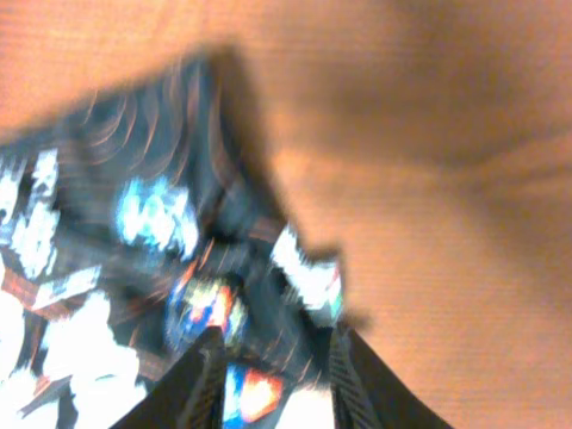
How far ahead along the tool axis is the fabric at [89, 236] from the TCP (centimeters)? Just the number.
12.3
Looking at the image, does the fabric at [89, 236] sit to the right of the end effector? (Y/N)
N.
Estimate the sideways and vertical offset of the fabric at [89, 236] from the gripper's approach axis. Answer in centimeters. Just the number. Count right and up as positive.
(-10.7, -3.3)
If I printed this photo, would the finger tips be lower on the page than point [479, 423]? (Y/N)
N.
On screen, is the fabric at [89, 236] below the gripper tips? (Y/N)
N.
